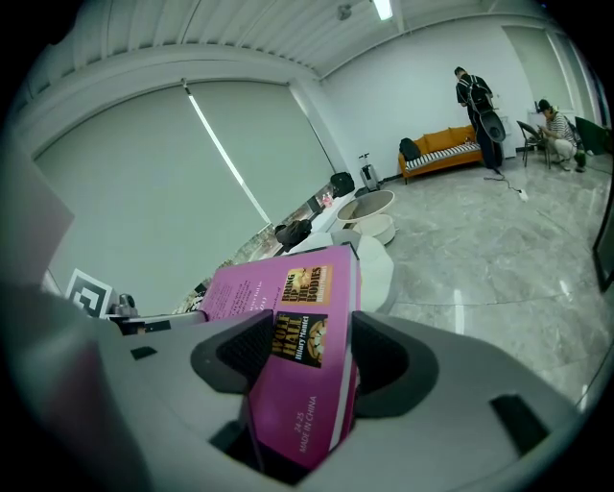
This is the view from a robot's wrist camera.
- The spot at pixel (427,220) or the spot at pixel (337,180), farther from camera? Reply in plain English.
- Of the spot at pixel (427,220) and the spot at pixel (337,180), the more remote from the camera is the spot at pixel (337,180).
- Tell me if the spot at pixel (263,113) is farther away than the spot at pixel (196,182).
- yes
- How far off is the spot at pixel (427,220) from the spot at pixel (263,113)? Reply in plain English.
- The real-world distance between the spot at pixel (263,113) and the spot at pixel (427,220) is approximately 2.28 m.
- which of the spot at pixel (284,317) and the spot at pixel (402,155) does the camera see from farther away
Reply in plain English.
- Between the spot at pixel (284,317) and the spot at pixel (402,155), the greater distance from the camera belongs to the spot at pixel (402,155).
- Say the depth of the spot at pixel (260,244). Reply in plain English.
- From the viewpoint of this photo, the spot at pixel (260,244) is 1.53 m away.
- Distance of the spot at pixel (337,180) relative to the spot at pixel (260,244)? Reply in plain English.
- A string stretched from the spot at pixel (260,244) to the spot at pixel (337,180) would measure 1.58 m.
- What is the Euclidean distance between the spot at pixel (284,317) and the spot at pixel (196,182)? Reply in plain English.
- Measured point to point, the spot at pixel (284,317) and the spot at pixel (196,182) are 1.31 m apart.
